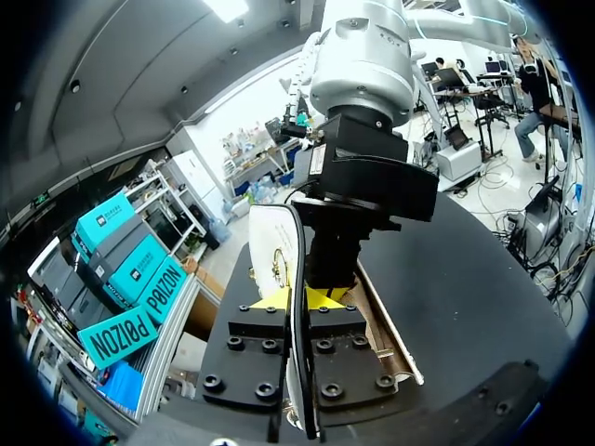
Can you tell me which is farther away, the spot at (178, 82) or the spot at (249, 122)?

The spot at (249, 122)

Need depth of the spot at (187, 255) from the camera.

3.51 m

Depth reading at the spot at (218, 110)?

4.42 m

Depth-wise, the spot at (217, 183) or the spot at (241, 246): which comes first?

The spot at (241, 246)

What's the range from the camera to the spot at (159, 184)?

3.18 m

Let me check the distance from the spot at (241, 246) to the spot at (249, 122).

3.38 m

